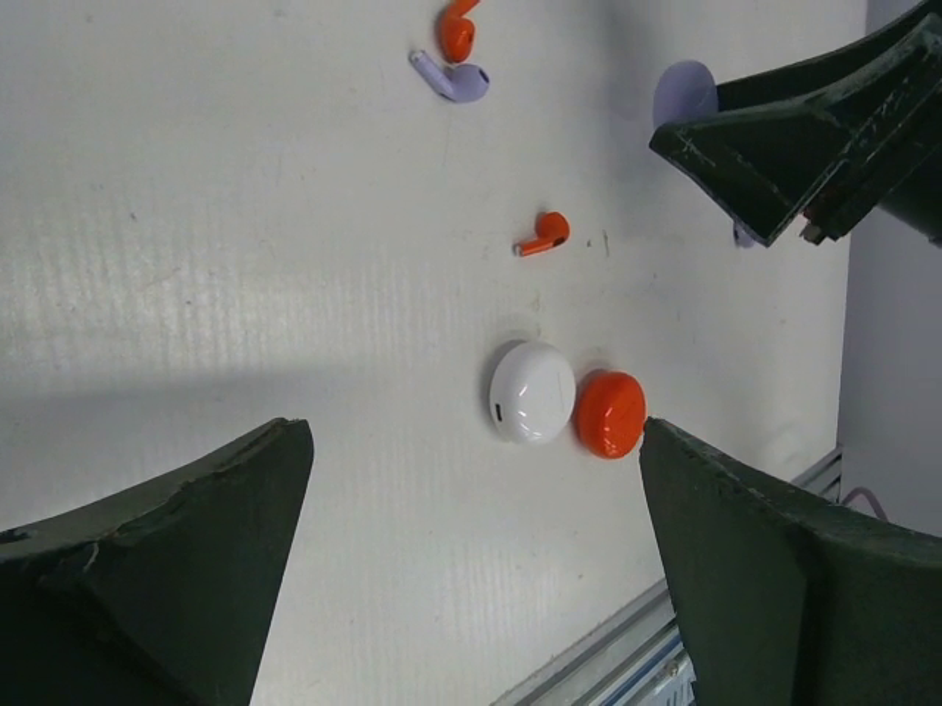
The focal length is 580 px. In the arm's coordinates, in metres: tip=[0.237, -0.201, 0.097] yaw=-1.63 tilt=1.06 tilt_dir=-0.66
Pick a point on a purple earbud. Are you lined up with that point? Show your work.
Purple earbud: pixel (462, 84)
Going straight down, the gripper lands at: (313, 396)
Gap right in the image ≈ 0.061 m
Gap up in the image ≈ 0.122 m
Image right, in the arm's axes = (cos(yaw), sin(yaw)) = (cos(-1.63), sin(-1.63)) = (-0.059, -0.998)
Image up, in the arm's axes = (-sin(yaw), cos(yaw)) = (0.998, -0.059)
Move = gap right × image right + gap up × image up = 0.061 × (-0.059, -0.998) + 0.122 × (0.998, -0.059) = (0.118, -0.068) m
New position = tip + move = (0.237, -0.201) + (0.118, -0.068) = (0.355, -0.269) m
Length of the move = √(0.118² + (-0.068)²) = 0.136 m
Lined up (within 0.02 m)? 0.136 ≥ 0.02, so no
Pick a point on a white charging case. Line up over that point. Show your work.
White charging case: pixel (535, 381)
Going straight down, the gripper lands at: (313, 396)
Gap right in the image ≈ 0.101 m
Gap up in the image ≈ -0.001 m
Image right, in the arm's axes = (cos(yaw), sin(yaw)) = (cos(-1.63), sin(-1.63)) = (-0.059, -0.998)
Image up, in the arm's axes = (-sin(yaw), cos(yaw)) = (0.998, -0.059)
Move = gap right × image right + gap up × image up = 0.101 × (-0.059, -0.998) + (-0.001) × (0.998, -0.059) = (-0.007, -0.101) m
New position = tip + move = (0.237, -0.201) + (-0.007, -0.101) = (0.230, -0.302) m
Length of the move = √((-0.007)² + (-0.101)²) = 0.101 m
Lined up to begin with (within 0.02 m)? 0.101 ≥ 0.02, so no
